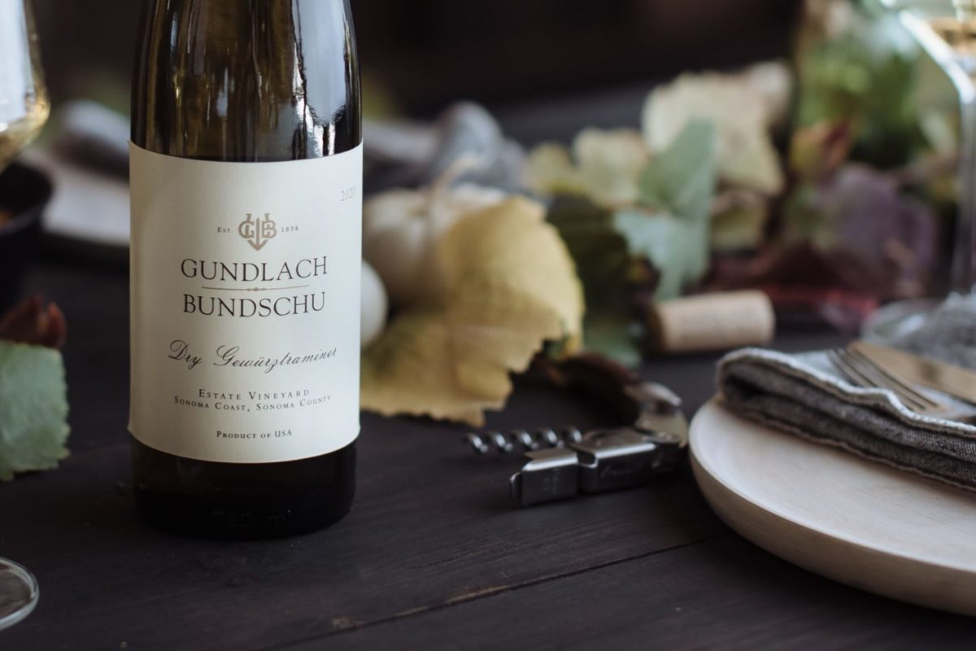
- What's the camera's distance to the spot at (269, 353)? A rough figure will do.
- 86 cm
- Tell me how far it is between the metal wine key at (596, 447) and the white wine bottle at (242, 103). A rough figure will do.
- 16 cm
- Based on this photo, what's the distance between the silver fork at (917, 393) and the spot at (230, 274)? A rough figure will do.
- 24 cm
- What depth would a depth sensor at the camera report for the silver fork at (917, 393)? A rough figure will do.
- 92 cm
